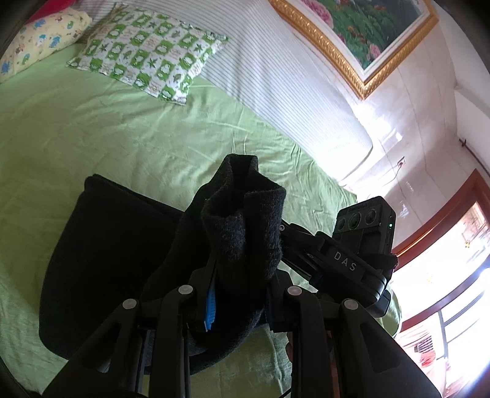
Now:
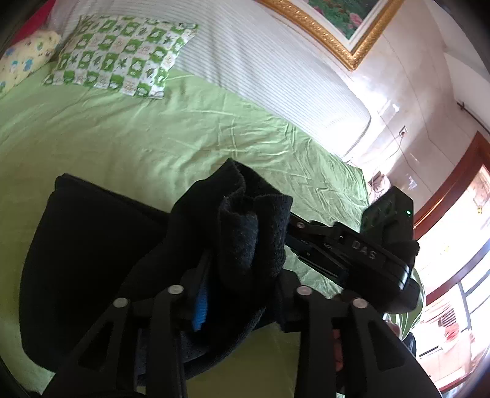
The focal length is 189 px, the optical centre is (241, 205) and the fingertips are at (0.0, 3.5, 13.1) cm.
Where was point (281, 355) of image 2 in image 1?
[276, 355]
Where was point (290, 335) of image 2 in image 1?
[282, 335]
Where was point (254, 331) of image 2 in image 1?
[254, 330]
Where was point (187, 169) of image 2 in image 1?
[203, 179]
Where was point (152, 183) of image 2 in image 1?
[175, 190]
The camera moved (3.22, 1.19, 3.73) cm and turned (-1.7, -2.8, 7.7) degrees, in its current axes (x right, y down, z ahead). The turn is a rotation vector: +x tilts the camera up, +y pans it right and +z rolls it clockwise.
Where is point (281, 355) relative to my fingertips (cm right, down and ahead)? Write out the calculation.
In image 1: (276, 355)
Lens distortion: too large to triangulate
Estimated depth ≈ 14.9 cm
Right of the camera ≈ 4.2 cm
Down from the camera ≈ 15.9 cm
Offset = (right, down, depth) − fingertips = (4.2, 15.9, 14.9) − (0.0, 3.5, 13.1) = (4.2, 12.4, 1.8) cm
Is that point where the fingertips would close? no
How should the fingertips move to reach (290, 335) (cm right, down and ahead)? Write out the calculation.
In image 1: (282, 335)
Lens distortion: too large to triangulate
Estimated depth ≈ 17.0 cm
Right of the camera ≈ 5.5 cm
Down from the camera ≈ 14.7 cm
Offset = (right, down, depth) − fingertips = (5.5, 14.7, 17.0) − (0.0, 3.5, 13.1) = (5.5, 11.2, 3.9) cm
Is that point where the fingertips would close? no
